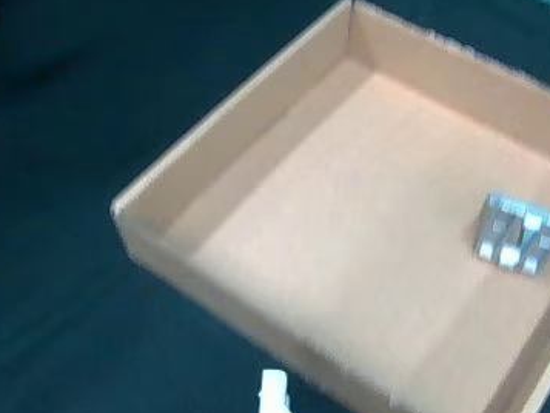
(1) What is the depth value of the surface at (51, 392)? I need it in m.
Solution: approximately 0.267m
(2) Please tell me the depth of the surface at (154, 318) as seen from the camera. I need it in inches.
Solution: approximately 11.4in
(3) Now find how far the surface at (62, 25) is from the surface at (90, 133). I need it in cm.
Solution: approximately 10.3cm
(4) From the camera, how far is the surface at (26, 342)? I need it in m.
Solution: approximately 0.281m
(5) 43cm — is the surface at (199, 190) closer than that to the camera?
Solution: yes
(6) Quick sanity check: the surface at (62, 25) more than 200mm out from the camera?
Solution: yes
